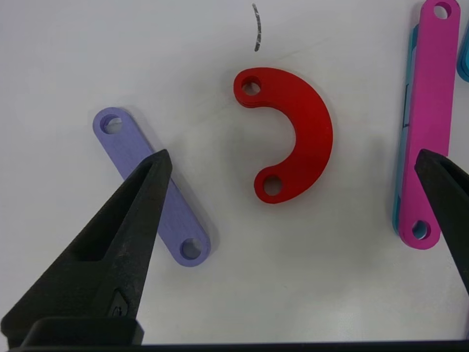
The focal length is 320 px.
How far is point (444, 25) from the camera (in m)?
0.161
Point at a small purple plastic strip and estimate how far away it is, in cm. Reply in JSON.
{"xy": [126, 145], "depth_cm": 15.2}
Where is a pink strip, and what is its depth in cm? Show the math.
Pixel: (437, 44)
Opposite edges: (409, 121), (449, 125)
Apparent span = sqrt((449 - 409)**2 + (125 - 121)**2) = 40 px
Actual span ~ 2.1 cm
Depth = focal length * actual span / apparent span = 320 * 2.1 / 40 = 16.8 cm
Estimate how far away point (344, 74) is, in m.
0.170
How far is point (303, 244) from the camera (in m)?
0.162
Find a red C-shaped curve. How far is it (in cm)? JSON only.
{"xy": [287, 94], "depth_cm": 15.9}
